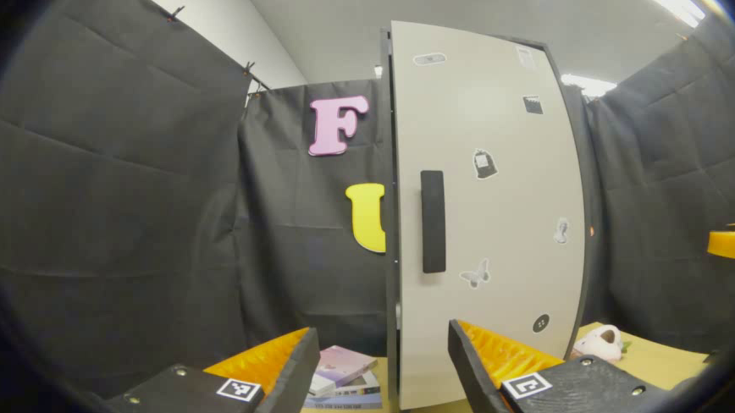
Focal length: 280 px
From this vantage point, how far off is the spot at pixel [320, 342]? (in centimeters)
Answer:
96.8 centimeters
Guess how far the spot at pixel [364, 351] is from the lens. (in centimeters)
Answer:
94.2 centimeters
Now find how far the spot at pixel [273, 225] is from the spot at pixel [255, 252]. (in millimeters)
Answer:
158 millimeters
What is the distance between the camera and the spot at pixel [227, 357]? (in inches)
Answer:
32.3 inches
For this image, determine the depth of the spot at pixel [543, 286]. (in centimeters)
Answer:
39.3 centimeters
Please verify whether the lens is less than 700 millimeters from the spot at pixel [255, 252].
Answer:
No
